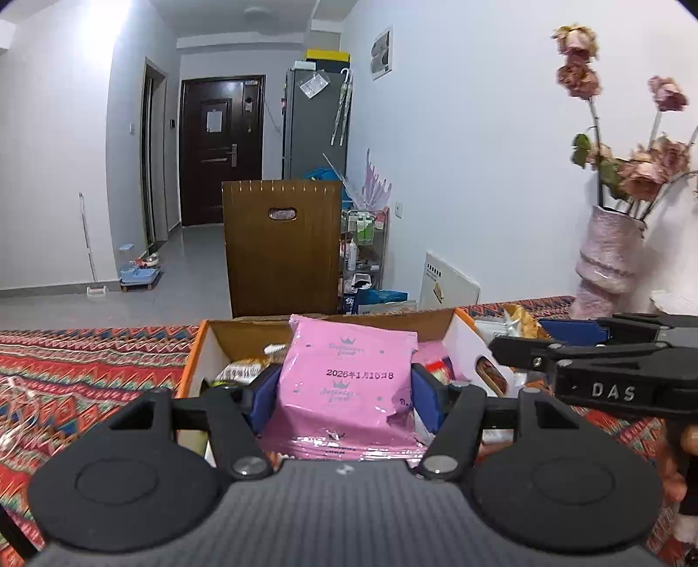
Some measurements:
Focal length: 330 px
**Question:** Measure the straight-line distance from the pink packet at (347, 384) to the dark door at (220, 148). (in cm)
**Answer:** about 450.4 cm

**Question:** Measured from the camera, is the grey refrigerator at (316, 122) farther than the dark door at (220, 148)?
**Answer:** no

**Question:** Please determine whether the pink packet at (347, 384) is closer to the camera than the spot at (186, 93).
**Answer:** yes

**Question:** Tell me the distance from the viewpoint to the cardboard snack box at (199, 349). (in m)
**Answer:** about 0.304 m

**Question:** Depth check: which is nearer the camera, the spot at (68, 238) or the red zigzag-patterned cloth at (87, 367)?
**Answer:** the red zigzag-patterned cloth at (87, 367)

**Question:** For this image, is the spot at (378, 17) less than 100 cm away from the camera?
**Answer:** no

